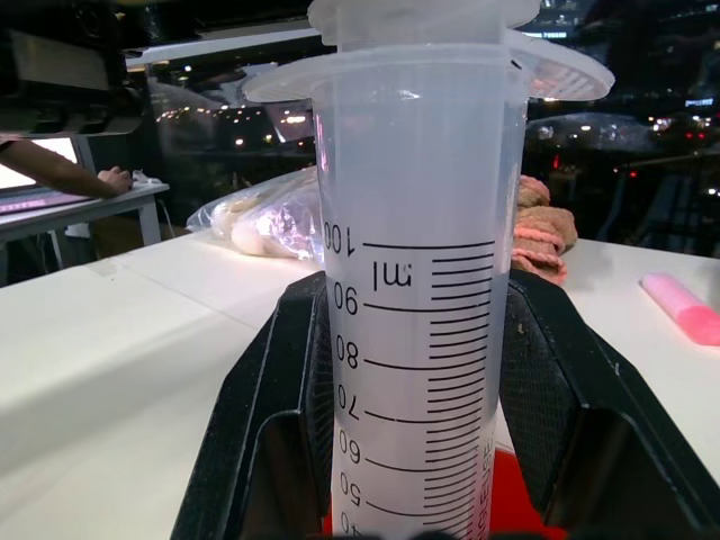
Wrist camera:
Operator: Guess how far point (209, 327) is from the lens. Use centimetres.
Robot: Roughly 41.8 cm.
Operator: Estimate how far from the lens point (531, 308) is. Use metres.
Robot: Roughly 0.073 m.
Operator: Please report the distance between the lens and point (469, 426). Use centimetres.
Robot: Roughly 8.0 cm.
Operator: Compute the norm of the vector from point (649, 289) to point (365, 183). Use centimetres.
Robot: Roughly 46.2 cm.
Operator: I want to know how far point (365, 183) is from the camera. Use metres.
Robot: Roughly 0.069 m.
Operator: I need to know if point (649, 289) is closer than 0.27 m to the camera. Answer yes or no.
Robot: No.
